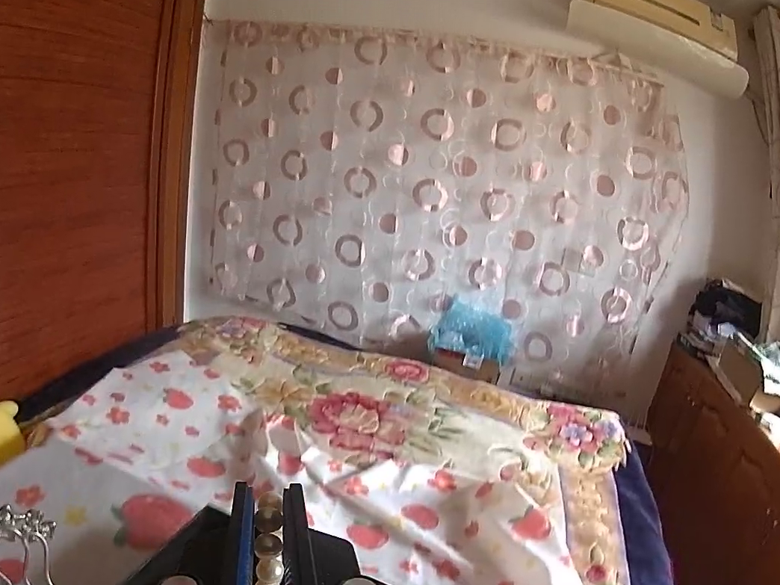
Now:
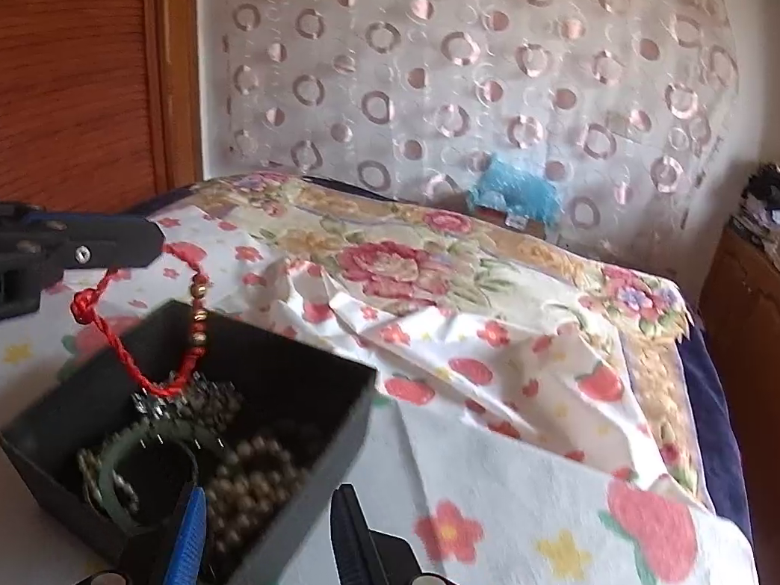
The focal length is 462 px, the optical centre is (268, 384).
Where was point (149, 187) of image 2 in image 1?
[140, 325]
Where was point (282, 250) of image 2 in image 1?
[259, 400]
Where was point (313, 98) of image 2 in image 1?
[291, 238]
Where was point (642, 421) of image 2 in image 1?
[565, 553]
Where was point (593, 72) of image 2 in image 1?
[551, 213]
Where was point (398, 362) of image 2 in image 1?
[358, 511]
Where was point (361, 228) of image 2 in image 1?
[330, 379]
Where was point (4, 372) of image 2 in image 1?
[68, 532]
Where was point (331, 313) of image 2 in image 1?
[302, 466]
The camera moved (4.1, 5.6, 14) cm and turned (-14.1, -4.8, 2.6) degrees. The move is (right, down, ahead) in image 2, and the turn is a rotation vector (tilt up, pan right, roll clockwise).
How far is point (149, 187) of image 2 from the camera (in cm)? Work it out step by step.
Match in image 1: (140, 325)
Lens distortion: too large to triangulate
Depth ≈ 122.0 cm
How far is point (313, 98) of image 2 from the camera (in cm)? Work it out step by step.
Match in image 1: (291, 238)
Lens distortion: too large to triangulate
Depth ≈ 175.1 cm
